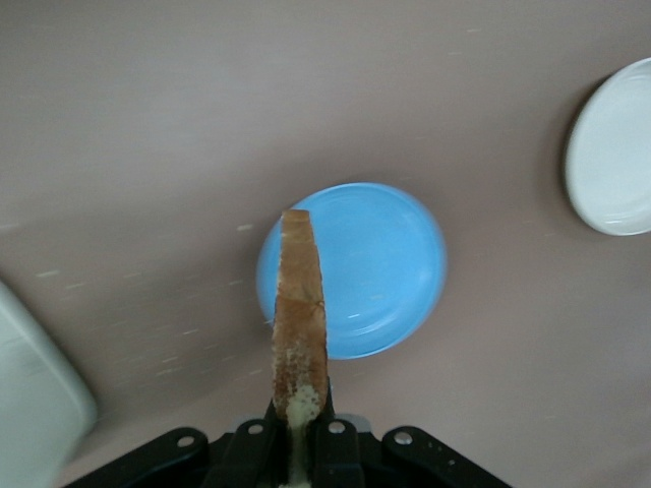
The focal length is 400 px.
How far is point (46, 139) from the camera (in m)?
0.35
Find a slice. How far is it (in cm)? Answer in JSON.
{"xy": [301, 325], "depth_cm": 12.9}
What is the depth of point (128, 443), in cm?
45.5
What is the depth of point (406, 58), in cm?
39.3
